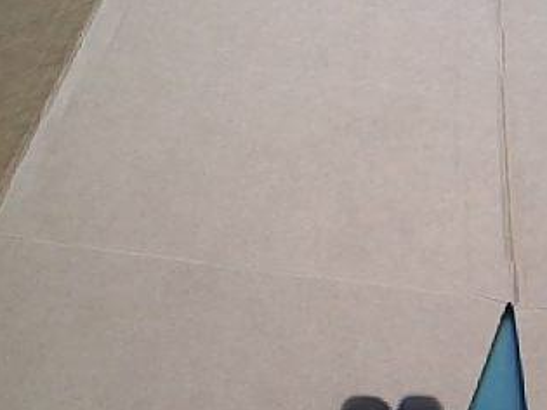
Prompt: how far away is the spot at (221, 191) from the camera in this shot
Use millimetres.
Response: 322

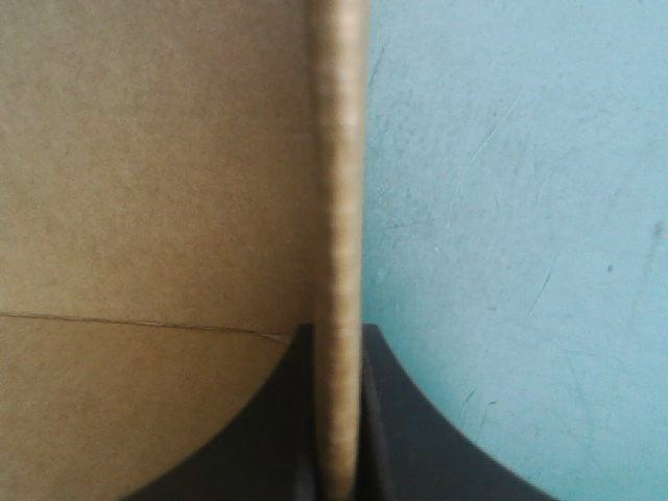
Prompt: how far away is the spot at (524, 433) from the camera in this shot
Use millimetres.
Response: 302

